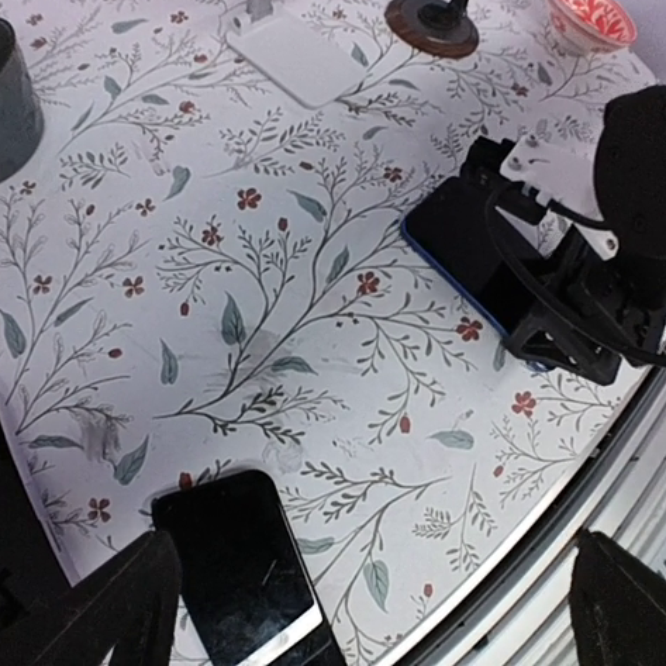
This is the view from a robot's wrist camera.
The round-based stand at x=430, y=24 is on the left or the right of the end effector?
right
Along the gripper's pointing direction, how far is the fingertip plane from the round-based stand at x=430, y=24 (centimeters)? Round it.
40
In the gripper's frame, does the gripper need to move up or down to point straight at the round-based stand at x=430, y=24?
up
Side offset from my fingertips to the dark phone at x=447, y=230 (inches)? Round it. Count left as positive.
-2
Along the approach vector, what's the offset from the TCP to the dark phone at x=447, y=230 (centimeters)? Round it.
26
